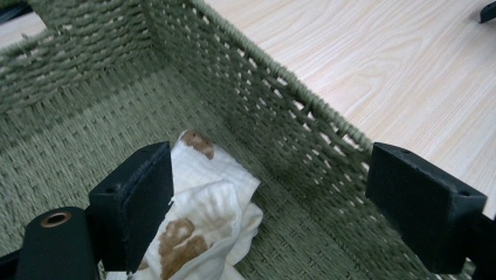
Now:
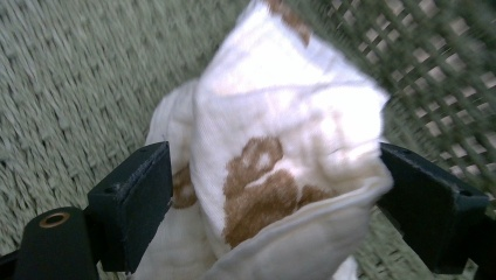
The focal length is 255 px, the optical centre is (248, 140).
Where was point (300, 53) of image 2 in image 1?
[203, 167]
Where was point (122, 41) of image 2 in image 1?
[105, 165]
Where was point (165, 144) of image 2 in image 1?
on the gripper
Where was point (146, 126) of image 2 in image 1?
hidden
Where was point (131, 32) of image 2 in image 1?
[111, 158]
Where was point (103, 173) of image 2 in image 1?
hidden
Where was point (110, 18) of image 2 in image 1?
[98, 151]
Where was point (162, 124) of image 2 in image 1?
hidden
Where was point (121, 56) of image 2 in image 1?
[105, 175]
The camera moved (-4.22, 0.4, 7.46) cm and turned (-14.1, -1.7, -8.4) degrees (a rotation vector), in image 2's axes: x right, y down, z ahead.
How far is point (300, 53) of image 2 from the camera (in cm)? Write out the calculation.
Same point in image 1: (203, 167)
Lens distortion: small
Without the rotation = (203, 167) rotated by (14.1, 1.7, 8.4) degrees = (212, 98)
Disparity in x = 212 - 300 = -88 px
Pixels from centre = 212 - 248 = -36 px
Depth = (focal length * move right - pixels from centre * move ahead) / disparity = (255 * (-4.22) - (-36) * 7.46) / (-88) = (-1076.1 - (-268.56)) / (-88) = -807.54 / (-88) = 9.2 cm
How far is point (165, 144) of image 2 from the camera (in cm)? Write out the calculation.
Same point in image 1: it moves with the camera, so can't triangulate
Estimated depth ≈ 9.3 cm
